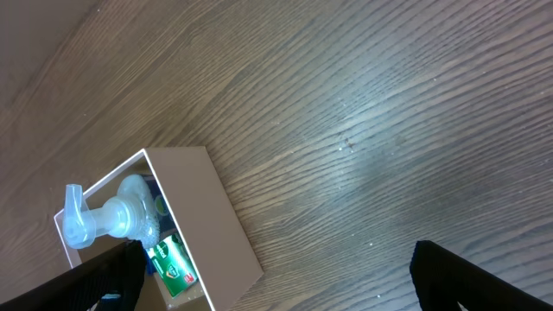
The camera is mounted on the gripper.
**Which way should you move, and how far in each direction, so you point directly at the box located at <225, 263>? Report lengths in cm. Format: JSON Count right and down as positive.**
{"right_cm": -5.4, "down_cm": 16.4}

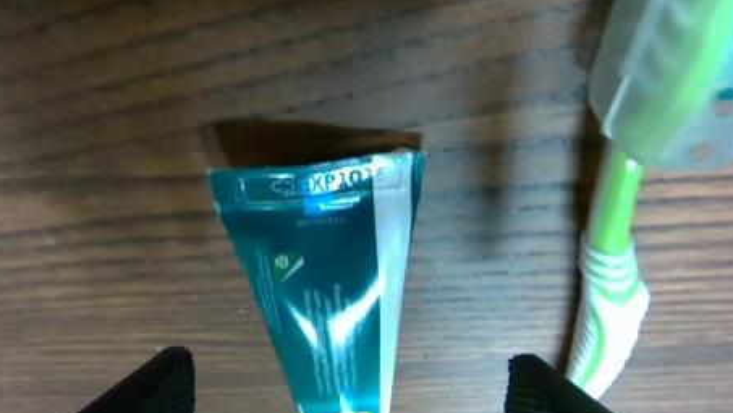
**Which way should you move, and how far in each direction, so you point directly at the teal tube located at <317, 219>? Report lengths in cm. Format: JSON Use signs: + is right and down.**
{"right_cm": -0.5, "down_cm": -3.2}

